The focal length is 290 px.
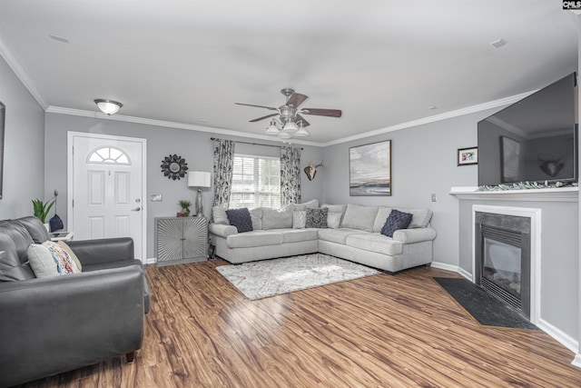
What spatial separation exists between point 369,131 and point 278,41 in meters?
3.81

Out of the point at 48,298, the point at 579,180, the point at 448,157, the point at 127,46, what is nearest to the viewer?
the point at 48,298

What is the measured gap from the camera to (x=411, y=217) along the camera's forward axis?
466 centimetres

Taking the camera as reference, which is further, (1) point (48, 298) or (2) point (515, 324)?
(2) point (515, 324)

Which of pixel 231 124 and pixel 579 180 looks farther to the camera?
pixel 231 124

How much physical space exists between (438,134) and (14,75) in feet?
18.1

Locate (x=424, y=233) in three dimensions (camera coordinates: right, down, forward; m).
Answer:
(2.13, 0.63, 4.58)

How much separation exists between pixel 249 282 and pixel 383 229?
2400mm

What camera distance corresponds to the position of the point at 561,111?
246cm

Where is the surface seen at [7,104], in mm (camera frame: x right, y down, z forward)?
(-2654, -844, 2705)

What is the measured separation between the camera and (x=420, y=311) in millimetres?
2955

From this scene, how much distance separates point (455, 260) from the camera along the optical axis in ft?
14.7

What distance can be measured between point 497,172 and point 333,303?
8.11 ft

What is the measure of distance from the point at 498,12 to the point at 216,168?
15.4 ft

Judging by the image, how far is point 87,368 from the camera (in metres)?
2.00

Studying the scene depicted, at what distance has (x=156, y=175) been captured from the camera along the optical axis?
506cm

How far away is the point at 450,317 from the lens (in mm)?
2803

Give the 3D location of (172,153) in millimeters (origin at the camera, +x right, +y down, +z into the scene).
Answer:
(-2130, -740, 5223)

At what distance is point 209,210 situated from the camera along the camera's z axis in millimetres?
5555

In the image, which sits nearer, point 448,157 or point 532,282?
point 532,282

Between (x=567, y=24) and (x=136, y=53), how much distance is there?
3.54 metres

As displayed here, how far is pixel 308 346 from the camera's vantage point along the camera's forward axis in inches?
89.4

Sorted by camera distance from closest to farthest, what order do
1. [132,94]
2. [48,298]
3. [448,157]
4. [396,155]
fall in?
1. [48,298]
2. [132,94]
3. [448,157]
4. [396,155]
